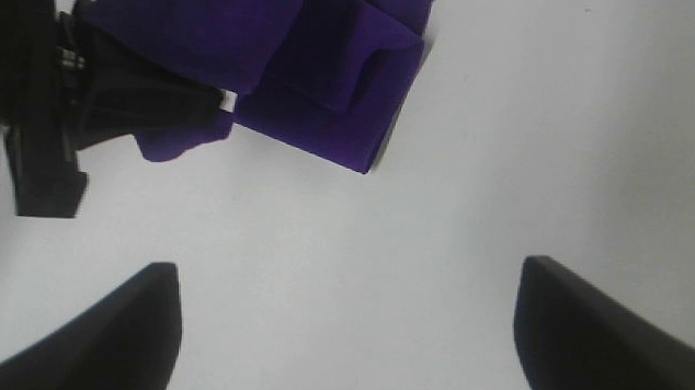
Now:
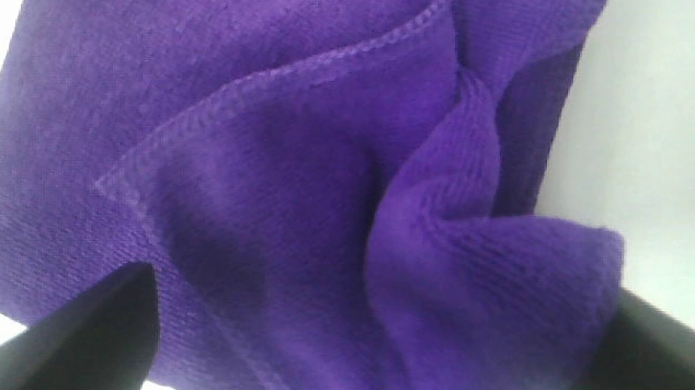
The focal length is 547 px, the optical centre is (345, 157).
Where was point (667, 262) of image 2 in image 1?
[437, 134]
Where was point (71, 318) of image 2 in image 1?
on the gripper
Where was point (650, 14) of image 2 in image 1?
[442, 46]
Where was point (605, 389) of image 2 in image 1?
on the gripper
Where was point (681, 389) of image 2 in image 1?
on the gripper
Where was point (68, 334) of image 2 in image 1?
on the gripper
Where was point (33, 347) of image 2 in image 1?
on the gripper
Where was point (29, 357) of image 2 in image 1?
on the gripper
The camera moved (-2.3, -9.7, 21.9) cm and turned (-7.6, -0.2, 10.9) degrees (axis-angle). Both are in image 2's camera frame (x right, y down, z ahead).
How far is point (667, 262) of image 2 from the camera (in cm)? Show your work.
In image 1: (437, 134)
Lens distortion: small
Corrected for the turn = (437, 134) rotated by (7.6, 0.2, -10.9) degrees = (427, 43)
Shift in x = 427 - 667 = -240 px
Pixels from centre = 427 - 345 = 82 px
Depth = (focal length * move right - pixels from centre * move ahead) / shift = (547 * (-2.3) - 82 * 21.9) / (-240) = (-1258.1 - 1795.8) / (-240) = -3053.9 / (-240) = 12.7 cm
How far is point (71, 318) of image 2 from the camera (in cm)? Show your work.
In image 1: it moves with the camera, so can't triangulate
Estimated depth ≈ 9.1 cm
